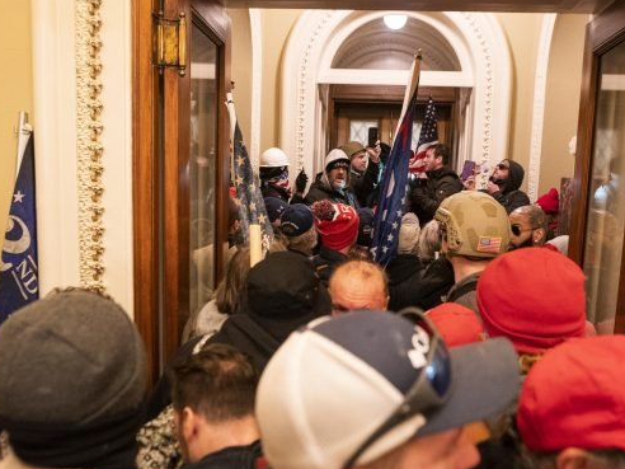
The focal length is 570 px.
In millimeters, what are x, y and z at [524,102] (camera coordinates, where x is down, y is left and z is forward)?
(-1455, -2333, 6206)

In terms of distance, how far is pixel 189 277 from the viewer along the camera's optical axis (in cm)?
214

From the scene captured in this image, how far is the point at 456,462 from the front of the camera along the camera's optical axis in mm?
745

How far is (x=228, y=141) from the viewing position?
261 cm

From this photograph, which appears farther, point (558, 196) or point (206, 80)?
point (558, 196)

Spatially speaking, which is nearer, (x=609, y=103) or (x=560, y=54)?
(x=609, y=103)

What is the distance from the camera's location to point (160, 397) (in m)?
1.69

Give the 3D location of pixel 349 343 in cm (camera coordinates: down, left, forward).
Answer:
(14, -5, 71)

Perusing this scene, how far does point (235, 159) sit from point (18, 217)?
98 cm

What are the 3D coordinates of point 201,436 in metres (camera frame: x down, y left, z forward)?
(0.41, 0.22, 1.17)

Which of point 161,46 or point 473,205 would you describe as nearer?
point 161,46

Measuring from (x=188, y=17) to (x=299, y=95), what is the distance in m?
4.70

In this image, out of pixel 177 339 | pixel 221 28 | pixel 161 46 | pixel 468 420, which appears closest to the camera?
pixel 468 420

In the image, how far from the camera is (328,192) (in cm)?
448

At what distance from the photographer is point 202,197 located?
237 cm

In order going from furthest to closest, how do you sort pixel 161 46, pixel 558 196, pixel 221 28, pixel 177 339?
pixel 558 196
pixel 221 28
pixel 177 339
pixel 161 46

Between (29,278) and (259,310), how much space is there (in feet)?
2.37

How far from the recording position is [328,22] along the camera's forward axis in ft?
21.0

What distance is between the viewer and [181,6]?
175cm

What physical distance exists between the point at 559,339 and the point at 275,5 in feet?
6.21

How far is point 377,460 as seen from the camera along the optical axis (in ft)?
2.30

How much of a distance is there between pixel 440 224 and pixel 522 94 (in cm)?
471

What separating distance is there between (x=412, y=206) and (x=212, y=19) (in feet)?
8.71
